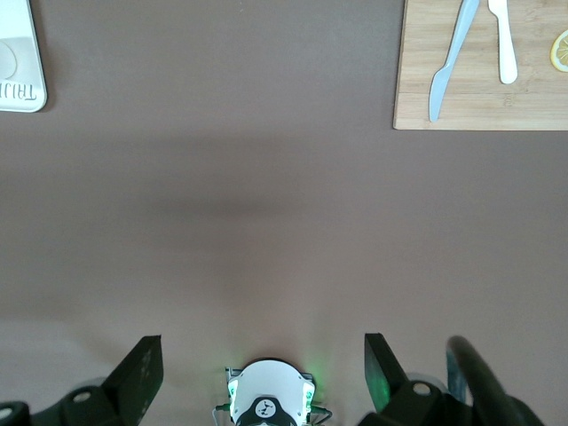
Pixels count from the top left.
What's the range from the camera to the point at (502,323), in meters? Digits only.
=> 0.67
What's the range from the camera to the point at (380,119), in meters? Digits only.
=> 0.55
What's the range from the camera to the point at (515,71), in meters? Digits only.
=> 0.51
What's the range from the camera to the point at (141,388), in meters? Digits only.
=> 0.13
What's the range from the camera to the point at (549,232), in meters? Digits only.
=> 0.60
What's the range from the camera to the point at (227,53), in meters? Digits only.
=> 0.53
